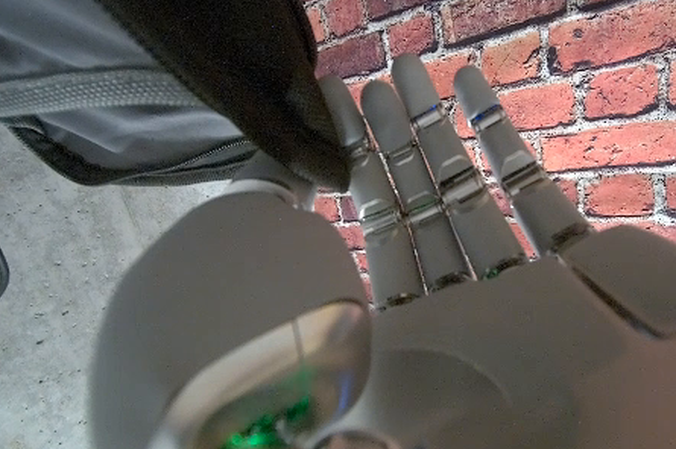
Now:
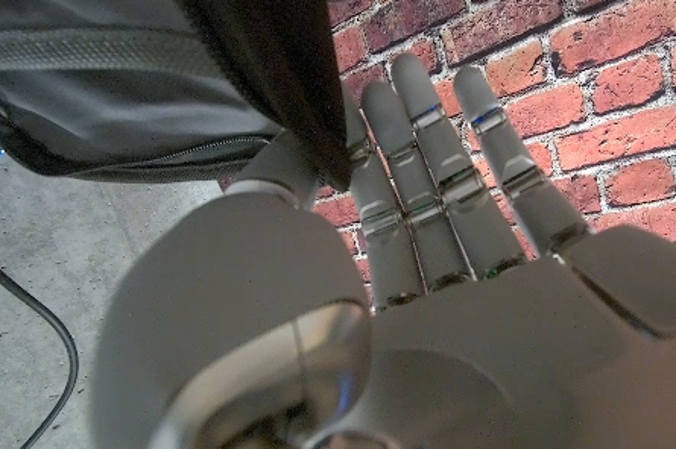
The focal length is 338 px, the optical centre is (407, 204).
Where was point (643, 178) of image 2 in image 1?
[623, 191]
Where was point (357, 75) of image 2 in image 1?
[355, 41]
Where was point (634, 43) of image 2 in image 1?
[634, 49]
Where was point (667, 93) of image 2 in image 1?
[660, 108]
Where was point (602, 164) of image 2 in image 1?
[585, 171]
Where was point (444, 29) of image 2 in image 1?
[444, 6]
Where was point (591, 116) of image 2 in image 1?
[581, 120]
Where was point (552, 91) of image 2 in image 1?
[544, 88]
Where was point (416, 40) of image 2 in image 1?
[415, 13]
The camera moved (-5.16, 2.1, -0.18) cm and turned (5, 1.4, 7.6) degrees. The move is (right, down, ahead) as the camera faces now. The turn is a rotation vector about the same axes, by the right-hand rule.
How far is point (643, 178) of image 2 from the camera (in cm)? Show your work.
Same point in image 1: (623, 191)
Lens distortion: small
Corrected for the turn = (623, 191) rotated by (-5, -1.4, -7.6) degrees = (609, 193)
Disparity in x = 609 - 643 = -34 px
Pixels from centre = 609 - 407 = 202 px
Depth = (focal length * move right - pixels from centre * move ahead) / disparity = (338 * (-5.16) - 202 * (-0.18)) / (-34) = (-1744.08 - (-36.36)) / (-34) = -1707.72 / (-34) = 50.2 cm
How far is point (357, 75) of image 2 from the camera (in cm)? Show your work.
Same point in image 1: (355, 41)
Lens distortion: small, but non-square pixels can throw off triangulation
Estimated depth ≈ 64.7 cm
